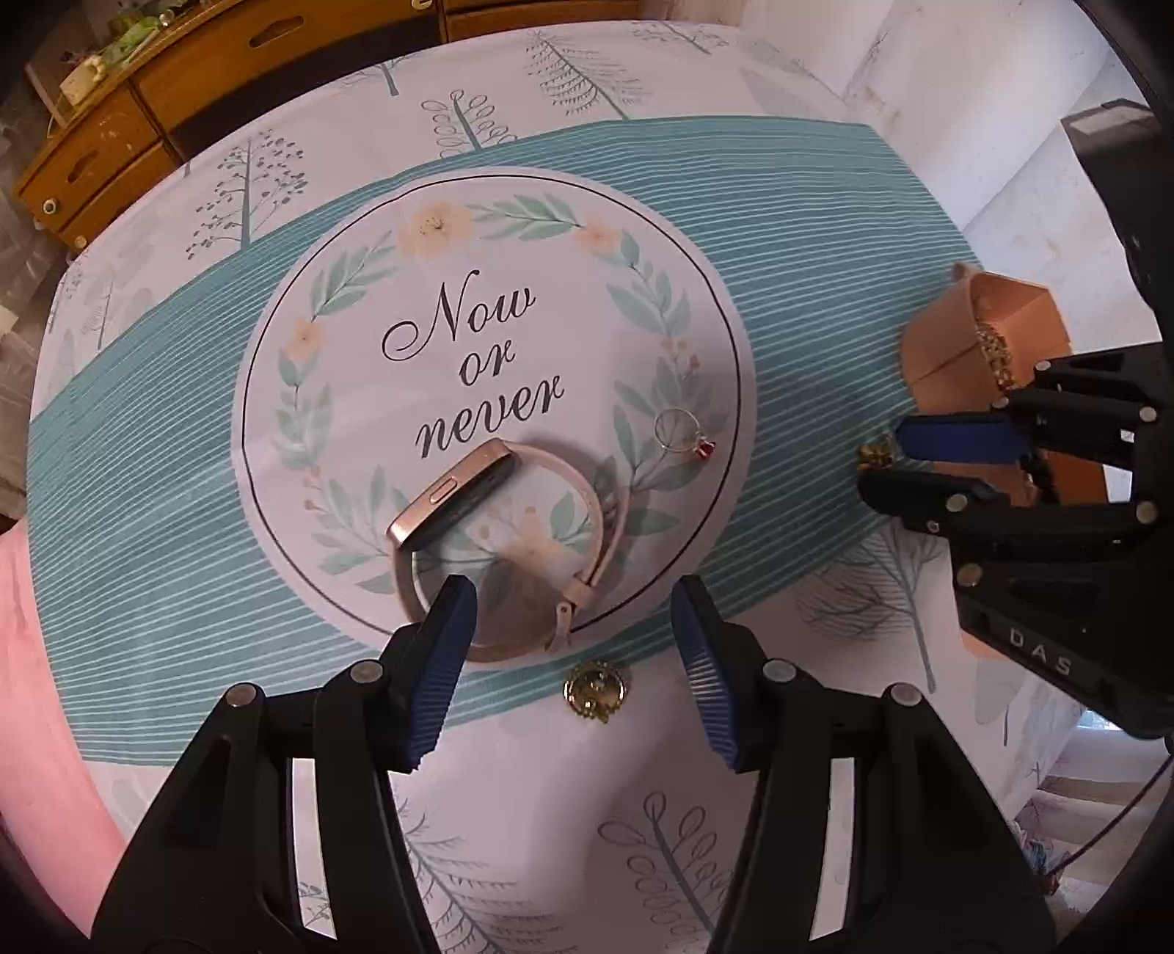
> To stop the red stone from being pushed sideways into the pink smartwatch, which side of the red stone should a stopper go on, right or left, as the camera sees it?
Left.
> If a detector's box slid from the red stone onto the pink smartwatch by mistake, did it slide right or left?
Left.
